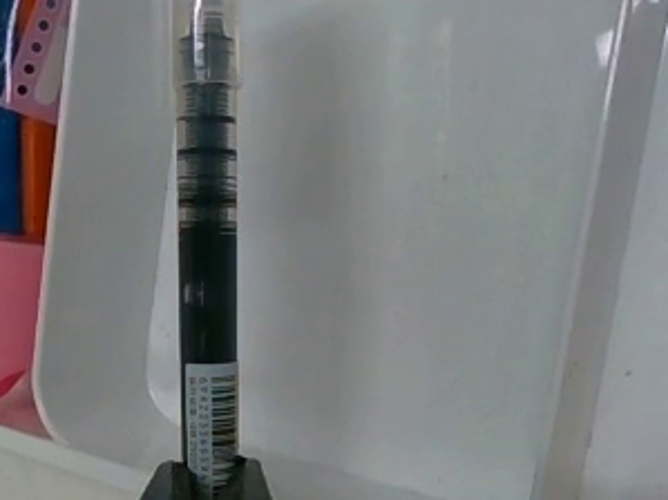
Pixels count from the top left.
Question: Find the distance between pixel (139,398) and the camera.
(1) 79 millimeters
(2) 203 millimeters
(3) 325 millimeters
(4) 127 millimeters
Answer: 2

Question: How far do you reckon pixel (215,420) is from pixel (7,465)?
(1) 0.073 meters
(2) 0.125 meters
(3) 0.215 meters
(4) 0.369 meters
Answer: 2

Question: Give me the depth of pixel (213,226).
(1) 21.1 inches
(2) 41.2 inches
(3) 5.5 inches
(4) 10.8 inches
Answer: 3

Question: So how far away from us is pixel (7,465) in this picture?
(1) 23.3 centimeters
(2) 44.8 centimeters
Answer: 1

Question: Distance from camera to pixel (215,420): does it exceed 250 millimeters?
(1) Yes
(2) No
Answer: 2

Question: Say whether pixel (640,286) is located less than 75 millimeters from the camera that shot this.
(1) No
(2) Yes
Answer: 1

